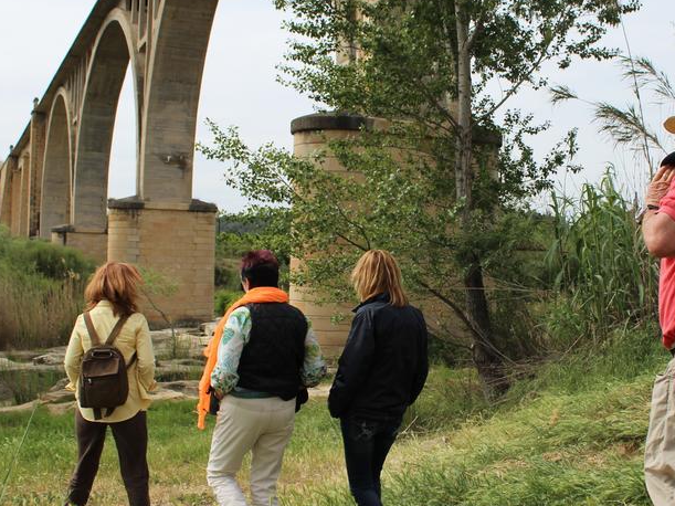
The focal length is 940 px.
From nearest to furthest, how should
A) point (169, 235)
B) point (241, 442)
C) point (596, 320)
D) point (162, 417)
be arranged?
point (241, 442)
point (596, 320)
point (162, 417)
point (169, 235)

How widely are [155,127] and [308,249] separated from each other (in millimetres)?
18170

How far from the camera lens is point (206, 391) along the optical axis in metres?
4.67

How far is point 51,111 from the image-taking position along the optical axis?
5372cm

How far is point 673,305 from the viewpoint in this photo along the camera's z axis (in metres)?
2.62

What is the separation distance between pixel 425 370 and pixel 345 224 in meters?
4.42

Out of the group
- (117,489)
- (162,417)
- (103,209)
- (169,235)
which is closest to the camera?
(117,489)

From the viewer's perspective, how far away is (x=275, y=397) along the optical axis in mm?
4658

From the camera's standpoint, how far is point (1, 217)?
80.3 metres

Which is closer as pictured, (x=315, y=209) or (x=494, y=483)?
(x=494, y=483)

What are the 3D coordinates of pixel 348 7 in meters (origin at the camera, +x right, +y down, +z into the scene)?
(0.12, -2.55, 9.80)

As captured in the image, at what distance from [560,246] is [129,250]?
1784 cm

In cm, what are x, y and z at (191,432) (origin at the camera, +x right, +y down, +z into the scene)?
(-148, 183, 972)

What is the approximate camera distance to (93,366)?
5137 mm

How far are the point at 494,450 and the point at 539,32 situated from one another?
5.60 m

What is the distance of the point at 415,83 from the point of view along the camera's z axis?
31.0ft

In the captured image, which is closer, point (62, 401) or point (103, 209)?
point (62, 401)

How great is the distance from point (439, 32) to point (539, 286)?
113 inches

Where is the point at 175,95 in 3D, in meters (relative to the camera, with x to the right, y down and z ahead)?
(-4.54, -4.42, 26.88)

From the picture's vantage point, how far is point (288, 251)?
9.52 m

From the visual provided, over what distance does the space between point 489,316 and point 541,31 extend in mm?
3076

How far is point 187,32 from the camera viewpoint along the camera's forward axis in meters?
25.8

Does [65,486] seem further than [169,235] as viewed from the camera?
No
